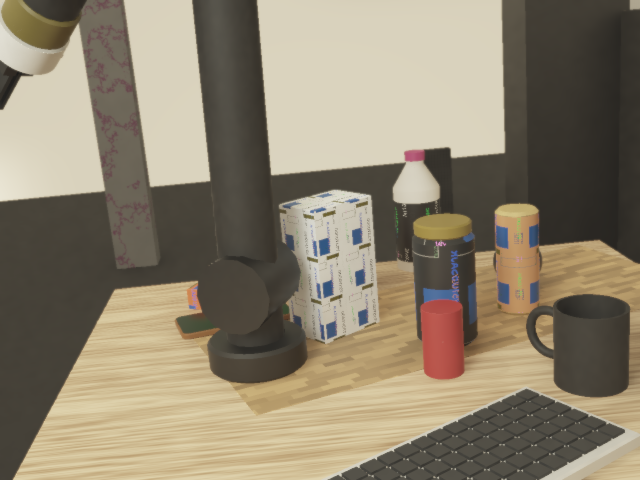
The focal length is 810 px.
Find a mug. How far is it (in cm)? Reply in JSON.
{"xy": [587, 343], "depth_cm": 78.6}
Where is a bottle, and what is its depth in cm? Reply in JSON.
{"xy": [412, 203], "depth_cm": 119.6}
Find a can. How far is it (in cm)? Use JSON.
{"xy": [517, 258], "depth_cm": 99.6}
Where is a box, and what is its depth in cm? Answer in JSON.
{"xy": [332, 263], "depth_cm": 96.8}
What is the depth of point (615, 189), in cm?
310.6
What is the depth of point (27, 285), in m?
3.555
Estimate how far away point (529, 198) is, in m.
3.090
